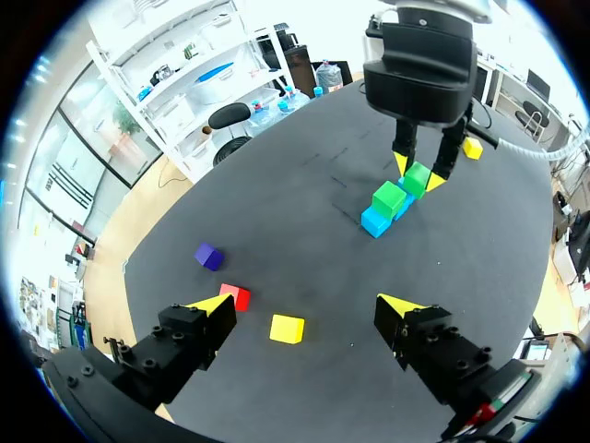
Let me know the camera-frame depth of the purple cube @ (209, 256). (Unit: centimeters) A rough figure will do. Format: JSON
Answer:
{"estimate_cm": 26}
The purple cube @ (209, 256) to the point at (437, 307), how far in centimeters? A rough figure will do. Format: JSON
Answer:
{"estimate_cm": 28}
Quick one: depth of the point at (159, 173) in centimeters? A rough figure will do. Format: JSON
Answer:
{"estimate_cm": 207}
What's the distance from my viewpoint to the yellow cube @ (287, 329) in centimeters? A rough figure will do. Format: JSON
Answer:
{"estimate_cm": 19}
